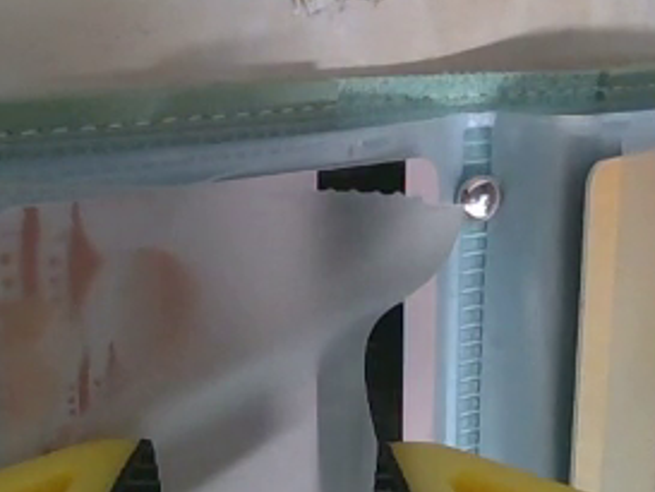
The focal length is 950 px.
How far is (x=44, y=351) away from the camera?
9.1 cm

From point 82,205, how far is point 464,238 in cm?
5.3

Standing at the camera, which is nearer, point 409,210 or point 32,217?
point 32,217

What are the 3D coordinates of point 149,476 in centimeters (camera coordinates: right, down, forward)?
(-1.7, 2.2, 9.2)

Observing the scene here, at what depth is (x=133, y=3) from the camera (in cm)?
9.2

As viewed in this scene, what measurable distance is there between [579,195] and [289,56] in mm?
41

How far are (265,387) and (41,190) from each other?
0.04m

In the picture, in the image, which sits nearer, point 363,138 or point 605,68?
point 363,138

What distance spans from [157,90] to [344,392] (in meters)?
0.04

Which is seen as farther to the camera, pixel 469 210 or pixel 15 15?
pixel 469 210

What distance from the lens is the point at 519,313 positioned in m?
0.12

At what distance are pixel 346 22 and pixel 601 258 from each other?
0.04 m

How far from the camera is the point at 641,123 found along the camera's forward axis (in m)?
0.12

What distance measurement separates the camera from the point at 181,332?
10.0cm

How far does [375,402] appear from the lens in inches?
4.73

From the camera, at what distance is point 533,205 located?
0.398 feet

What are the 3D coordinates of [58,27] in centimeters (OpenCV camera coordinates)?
(-2.6, -2.1, 8.8)

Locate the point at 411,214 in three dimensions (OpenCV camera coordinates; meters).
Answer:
(0.010, -0.004, 0.116)

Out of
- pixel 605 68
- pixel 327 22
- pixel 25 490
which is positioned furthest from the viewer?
pixel 605 68

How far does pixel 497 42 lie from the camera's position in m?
0.13

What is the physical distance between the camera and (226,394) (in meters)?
0.11

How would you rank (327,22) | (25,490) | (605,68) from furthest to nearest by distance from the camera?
1. (605,68)
2. (327,22)
3. (25,490)
